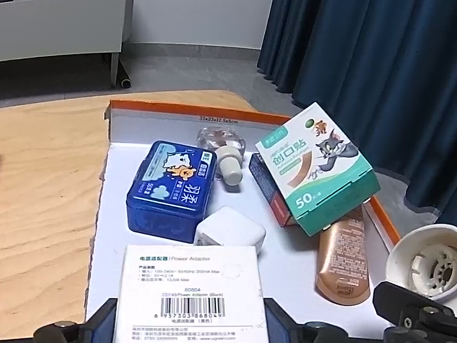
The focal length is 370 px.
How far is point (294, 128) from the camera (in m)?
0.311
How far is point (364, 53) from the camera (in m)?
1.120
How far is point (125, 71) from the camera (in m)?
1.517
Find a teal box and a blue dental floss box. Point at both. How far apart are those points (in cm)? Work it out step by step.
Teal box: at (321, 175), depth ~ 26.9 cm
Blue dental floss box: at (169, 193), depth ~ 27.8 cm
Difference across the image ~ 11.6 cm
Depth difference = 27.8 - 26.9 = 0.9 cm
Straight-line distance = sqrt(difference across the image**2 + depth difference**2) = sqrt(11.6**2 + 0.9**2) = 11.6 cm
